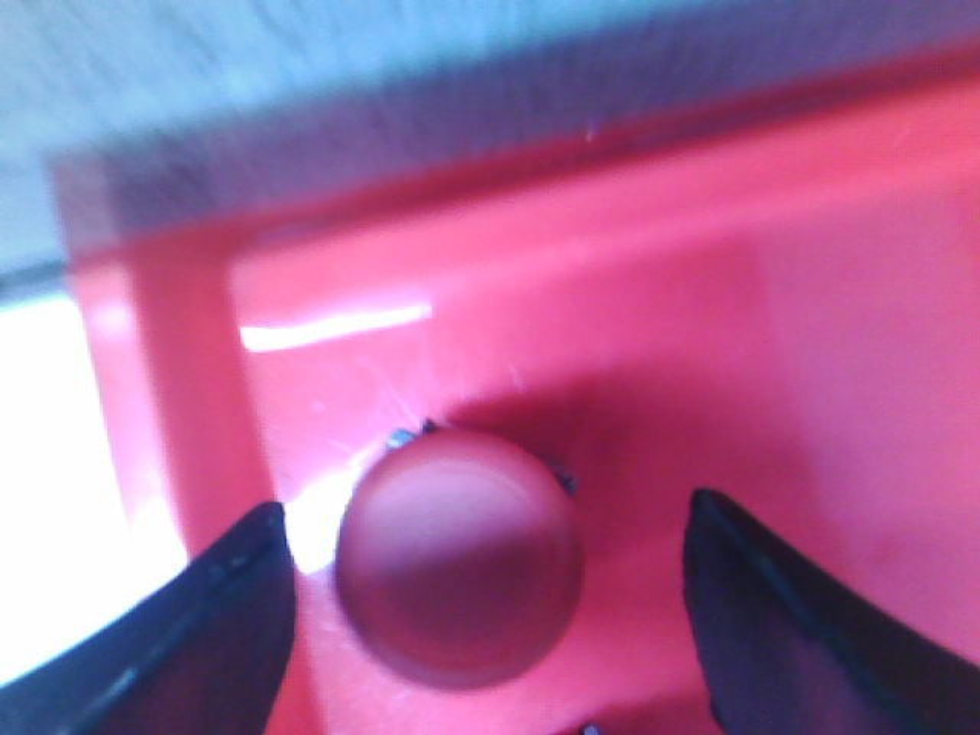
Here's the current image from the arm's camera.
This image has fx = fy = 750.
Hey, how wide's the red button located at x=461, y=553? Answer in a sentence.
A grasp on the red button located at x=461, y=553 requires a jaw opening of about 0.039m.
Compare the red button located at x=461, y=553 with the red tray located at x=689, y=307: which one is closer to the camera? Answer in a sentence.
Of the red button located at x=461, y=553 and the red tray located at x=689, y=307, the shallower in depth is the red button.
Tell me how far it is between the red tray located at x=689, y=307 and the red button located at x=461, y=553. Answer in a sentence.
Measured in 3D, the distance from the red tray located at x=689, y=307 to the red button located at x=461, y=553 is 0.103m.
